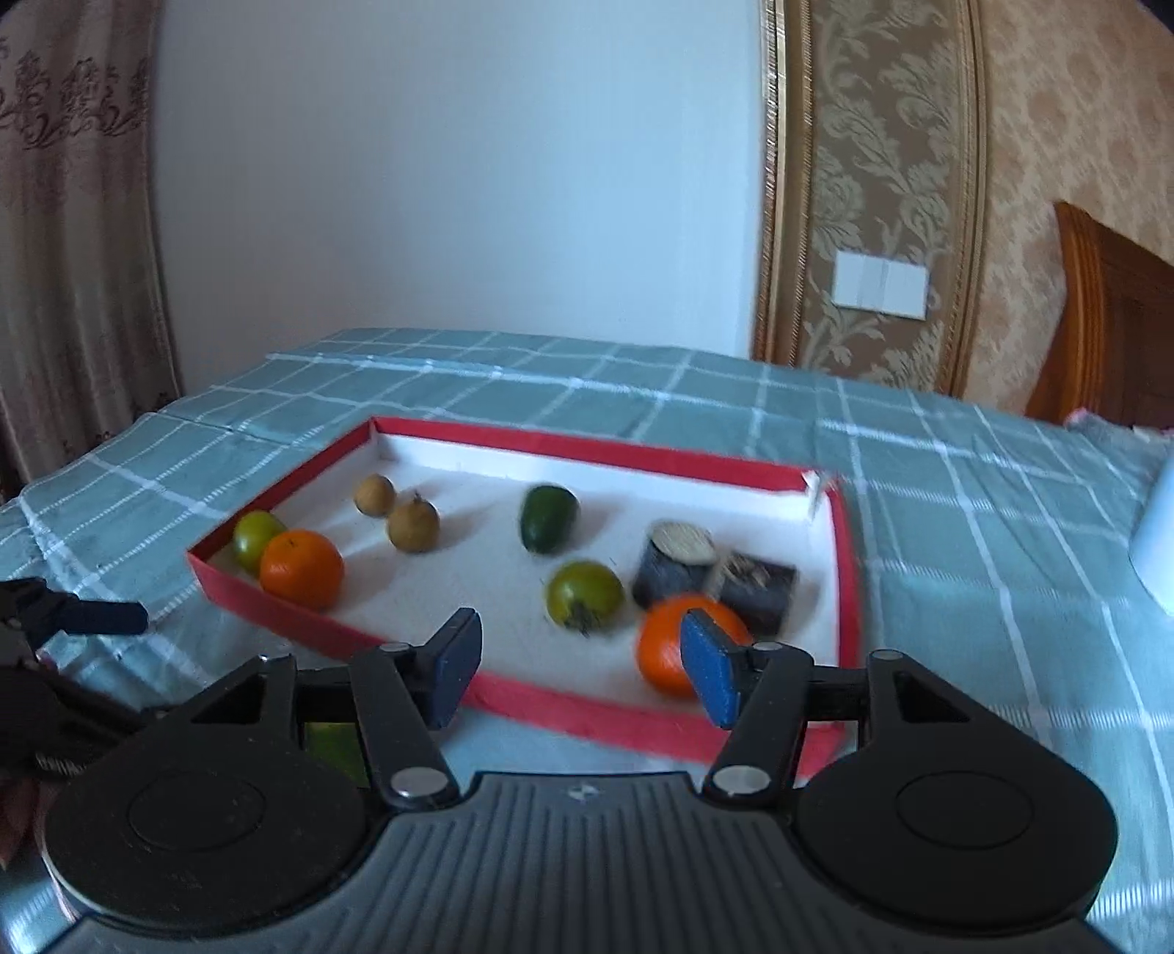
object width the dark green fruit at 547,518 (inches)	1.2
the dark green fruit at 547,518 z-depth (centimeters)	29.1
